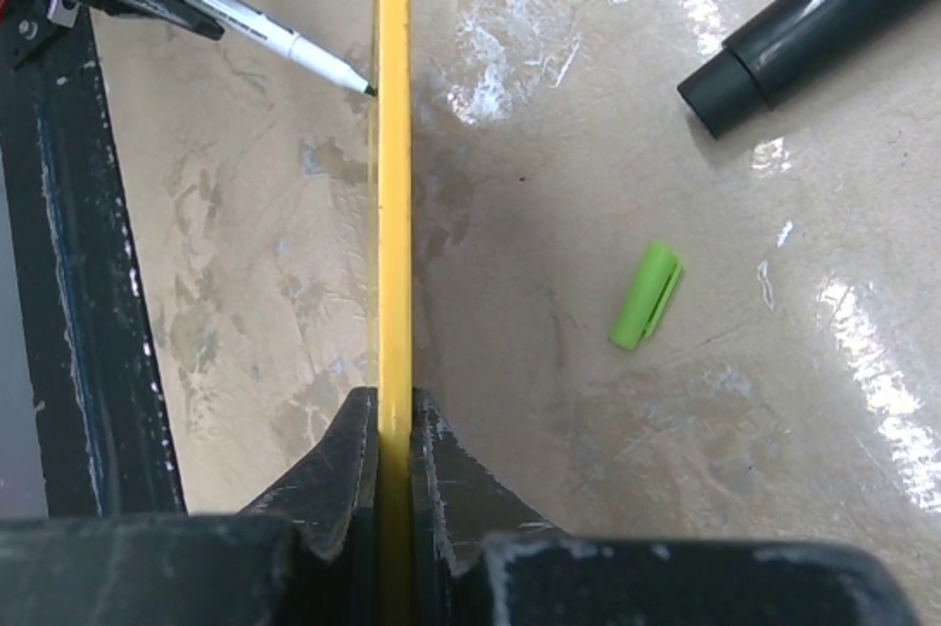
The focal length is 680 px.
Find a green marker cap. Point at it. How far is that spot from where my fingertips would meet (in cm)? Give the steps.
Where the fingertips would meet: at (395, 404), depth ≈ 14.9 cm
Green marker cap: at (644, 294), depth ≈ 25.7 cm
Ahead = object depth - fingertip depth = 25.7 - 14.9 = 10.8 cm
Right of the fingertips ≈ 9.3 cm
Down from the fingertips ≈ -2.9 cm
Distance = √(ahead² + right² + down²) = √(10.8² + 9.3² + (-2.9)²) = 14.5 cm
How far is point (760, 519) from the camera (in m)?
0.24
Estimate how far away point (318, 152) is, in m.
0.35
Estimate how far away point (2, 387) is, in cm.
47.1
